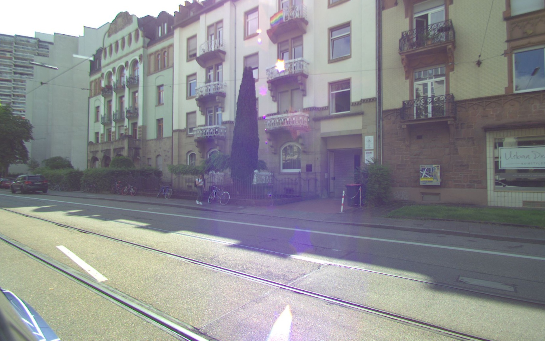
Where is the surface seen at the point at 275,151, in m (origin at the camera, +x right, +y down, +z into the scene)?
(0.23, -1.31, 21.05)

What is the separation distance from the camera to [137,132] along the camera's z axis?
106ft

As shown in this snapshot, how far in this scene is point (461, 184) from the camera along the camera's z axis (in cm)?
1480

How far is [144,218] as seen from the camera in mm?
10880

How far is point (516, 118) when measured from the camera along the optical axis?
536 inches

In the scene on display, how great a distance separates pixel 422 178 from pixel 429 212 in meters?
5.14

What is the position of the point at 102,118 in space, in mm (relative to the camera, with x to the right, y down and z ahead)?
(-20865, -6149, 35903)

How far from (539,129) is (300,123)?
475 inches

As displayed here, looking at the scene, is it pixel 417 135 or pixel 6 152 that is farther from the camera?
pixel 6 152

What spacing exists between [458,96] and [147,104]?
93.7 feet

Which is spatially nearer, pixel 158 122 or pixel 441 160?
pixel 441 160

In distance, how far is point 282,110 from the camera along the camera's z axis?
69.1ft

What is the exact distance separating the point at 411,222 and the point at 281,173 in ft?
37.2

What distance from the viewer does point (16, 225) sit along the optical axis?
29.0 feet

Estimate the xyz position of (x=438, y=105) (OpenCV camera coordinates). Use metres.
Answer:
(11.19, -4.27, 20.33)

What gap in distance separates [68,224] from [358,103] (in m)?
15.6

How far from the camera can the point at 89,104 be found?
134ft

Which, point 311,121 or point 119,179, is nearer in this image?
point 311,121

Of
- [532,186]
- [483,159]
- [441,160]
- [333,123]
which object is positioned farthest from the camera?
[333,123]

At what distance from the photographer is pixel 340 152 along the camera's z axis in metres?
21.7

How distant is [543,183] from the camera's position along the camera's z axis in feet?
50.6

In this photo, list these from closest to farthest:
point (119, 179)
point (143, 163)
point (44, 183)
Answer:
1. point (119, 179)
2. point (44, 183)
3. point (143, 163)

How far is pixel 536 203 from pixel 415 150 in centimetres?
535
